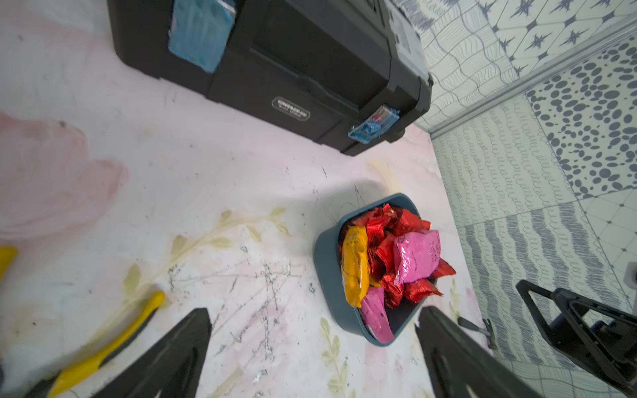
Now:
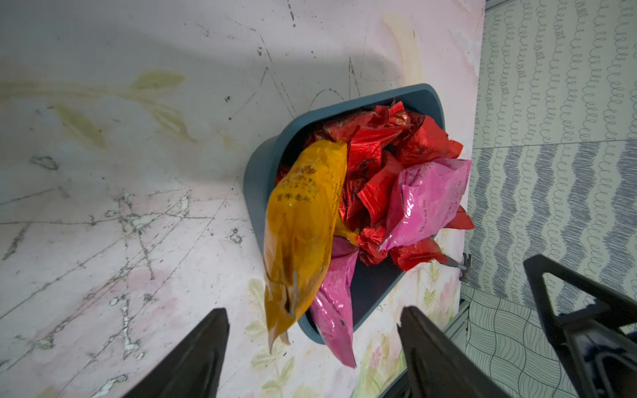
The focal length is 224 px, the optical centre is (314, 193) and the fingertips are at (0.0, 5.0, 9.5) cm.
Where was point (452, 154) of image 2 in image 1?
[425, 227]
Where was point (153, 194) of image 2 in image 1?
[276, 263]
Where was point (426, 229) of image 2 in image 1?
[419, 270]
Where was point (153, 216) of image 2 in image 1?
[276, 274]
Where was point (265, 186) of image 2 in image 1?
[334, 248]
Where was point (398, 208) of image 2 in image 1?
[398, 257]
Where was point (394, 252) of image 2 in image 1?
[406, 292]
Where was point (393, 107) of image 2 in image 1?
[384, 207]
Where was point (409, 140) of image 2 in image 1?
[398, 223]
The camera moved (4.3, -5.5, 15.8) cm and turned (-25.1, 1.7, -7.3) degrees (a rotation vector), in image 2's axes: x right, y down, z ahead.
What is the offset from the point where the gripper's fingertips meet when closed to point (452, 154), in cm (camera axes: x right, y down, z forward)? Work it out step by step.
Same point in image 1: (425, 227)
Lens distortion: small
With the camera's turn undone = (425, 227) rotated by (25.1, -1.7, 7.3) degrees = (420, 141)
Shift in x = 420 − 452 = -32 px
Pixels from centre = 420 − 314 = 106 px
Depth = (focal length × move right − pixels from centre × move ahead) / shift = (224 × 4.3 − 106 × 15.8) / (-32) = (963.2 − 1674.8) / (-32) = -711.6 / (-32) = 22.2 cm
Right of the camera ≈ 13.8 cm
Down from the camera ≈ -3.7 cm
Offset = (right, down, depth) − fingertips = (13.8, -3.7, 22.2) − (0.0, 5.0, 9.5) = (13.8, -8.7, 12.7) cm
Between the fingers? no
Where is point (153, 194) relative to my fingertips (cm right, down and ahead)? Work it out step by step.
Same point in image 1: (276, 263)
Lens distortion: small
With the camera's turn undone = (276, 263) rotated by (25.1, -1.7, 7.3) degrees = (268, 157)
Shift in x = 268 − 153 = 115 px
Pixels from centre = 268 − 314 = -46 px
Depth = (focal length × move right − pixels from centre × move ahead) / shift = (224 × 4.3 − (-46) × 15.8) / 115 = (963.2 − (-726.8)) / 115 = 1690 / 115 = 14.7 cm
Right of the camera = (x − centre x) × depth / focal length = (153 − 314) × 14.7 / 224 = -10.6 cm
Down from the camera = (y − centre y) × depth / focal length = (194 − 193) × 14.7 / 224 = 0.1 cm
Offset = (right, down, depth) − fingertips = (-10.6, 0.1, 14.7) − (0.0, 5.0, 9.5) = (-10.6, -4.9, 5.2) cm
Between the fingers? no
